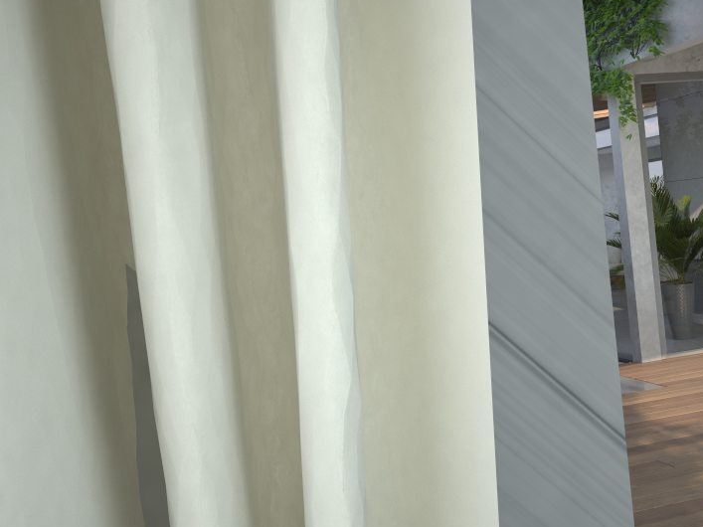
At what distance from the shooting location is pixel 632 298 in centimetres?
808

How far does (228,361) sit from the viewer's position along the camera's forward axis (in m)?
0.58

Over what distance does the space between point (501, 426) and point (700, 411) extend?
5782 millimetres

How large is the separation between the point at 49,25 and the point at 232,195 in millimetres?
169

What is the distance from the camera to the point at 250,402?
2.13ft

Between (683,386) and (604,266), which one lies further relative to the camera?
(683,386)

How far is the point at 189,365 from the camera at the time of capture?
54 cm

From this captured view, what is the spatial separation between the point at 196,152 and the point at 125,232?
0.51 ft

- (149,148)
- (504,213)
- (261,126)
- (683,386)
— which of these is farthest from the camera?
(683,386)

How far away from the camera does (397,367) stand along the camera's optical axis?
0.66m

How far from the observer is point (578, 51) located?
0.78m

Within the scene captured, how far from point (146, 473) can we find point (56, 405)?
18cm

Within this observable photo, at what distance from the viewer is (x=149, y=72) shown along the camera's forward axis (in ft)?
1.71

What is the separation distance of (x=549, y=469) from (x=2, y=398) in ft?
1.54

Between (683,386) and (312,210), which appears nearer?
(312,210)

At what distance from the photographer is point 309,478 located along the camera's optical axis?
566 millimetres

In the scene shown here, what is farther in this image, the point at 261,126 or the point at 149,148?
the point at 261,126

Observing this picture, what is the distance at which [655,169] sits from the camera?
320 inches

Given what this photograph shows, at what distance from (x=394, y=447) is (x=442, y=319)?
0.11 meters

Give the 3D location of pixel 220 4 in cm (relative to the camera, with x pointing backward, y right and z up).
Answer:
(-63, -9, 19)

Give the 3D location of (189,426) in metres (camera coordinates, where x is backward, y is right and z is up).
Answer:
(-0.54, -0.10, -0.10)

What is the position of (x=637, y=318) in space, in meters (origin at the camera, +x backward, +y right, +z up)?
(-8.03, 2.63, -0.51)

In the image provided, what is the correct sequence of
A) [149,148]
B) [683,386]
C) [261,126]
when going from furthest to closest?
[683,386] → [261,126] → [149,148]
